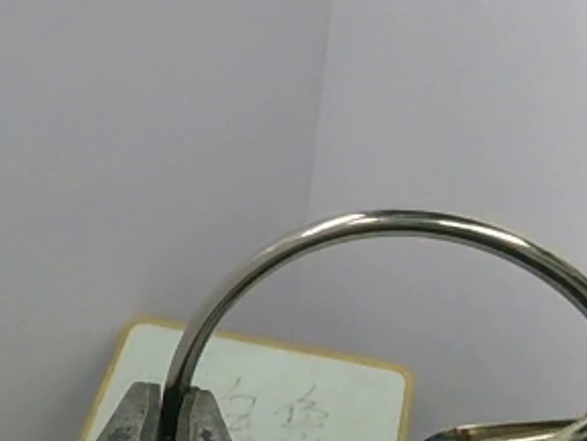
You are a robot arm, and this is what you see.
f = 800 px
deeper of the surface at <164, 80> and the surface at <433, 407>: the surface at <433, 407>
the surface at <137, 45> depth from viewpoint: 73.8 centimeters
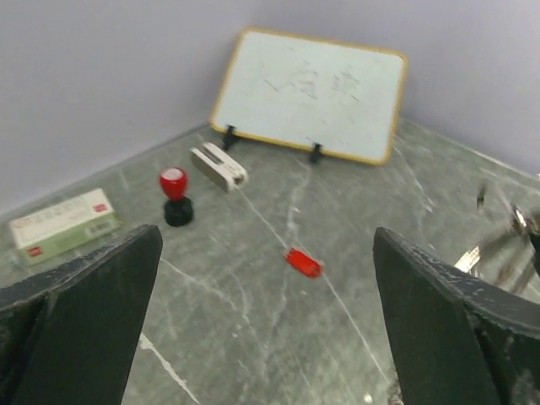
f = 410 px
deeper of the surface at <425, 79> and the surface at <208, 191>: the surface at <425, 79>
the surface at <211, 331> depth from viewpoint: 43.4 centimeters
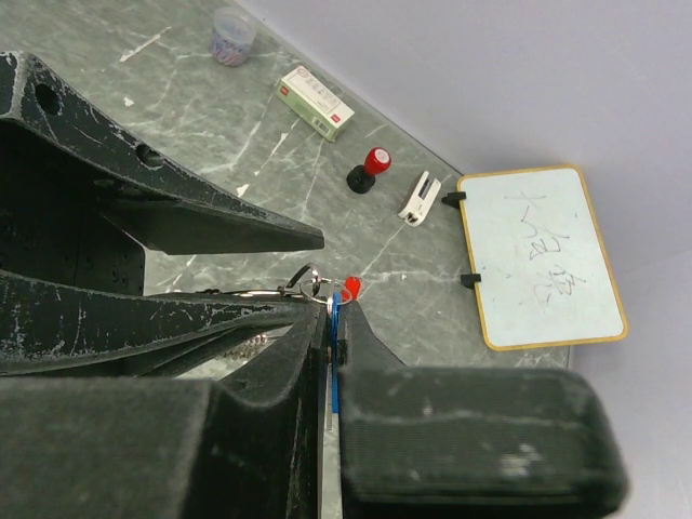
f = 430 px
deeper of the surface at <527, 359> and the surface at <144, 196>: the surface at <527, 359>
the surface at <667, 55> depth from viewpoint: 54.0 centimeters
